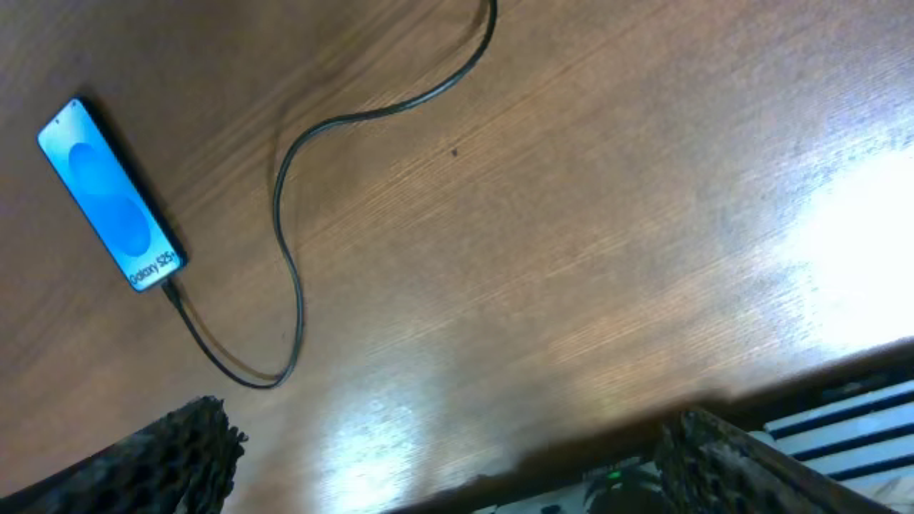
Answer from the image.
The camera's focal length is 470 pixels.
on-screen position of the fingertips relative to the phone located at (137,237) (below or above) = below
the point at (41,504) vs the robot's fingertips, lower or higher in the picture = lower
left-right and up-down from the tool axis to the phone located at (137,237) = left: 27.6 centimeters and down: 8.0 centimeters
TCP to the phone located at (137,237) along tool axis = 29.6 centimeters
